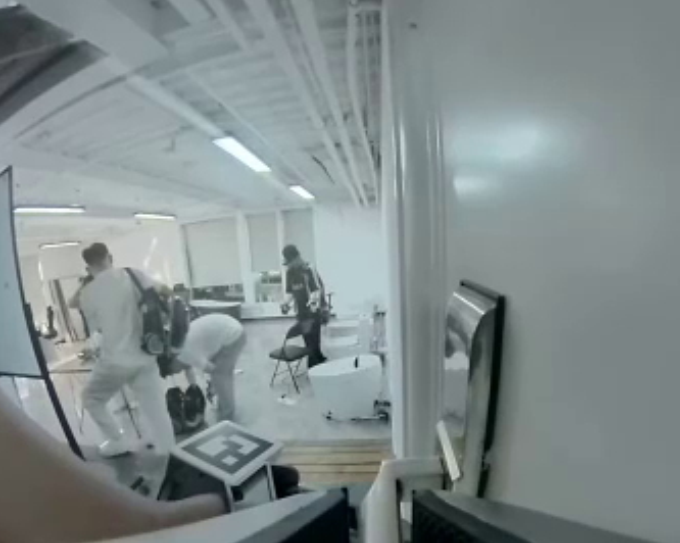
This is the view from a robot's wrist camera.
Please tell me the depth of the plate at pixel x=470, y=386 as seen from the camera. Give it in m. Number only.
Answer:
0.136
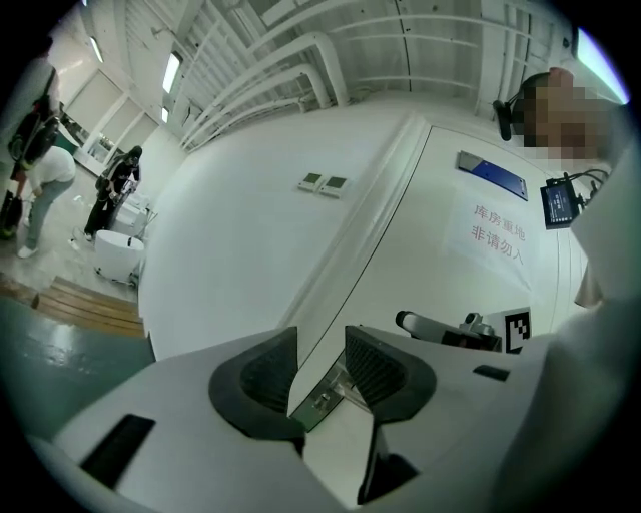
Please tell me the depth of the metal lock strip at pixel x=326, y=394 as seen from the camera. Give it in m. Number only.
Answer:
0.289
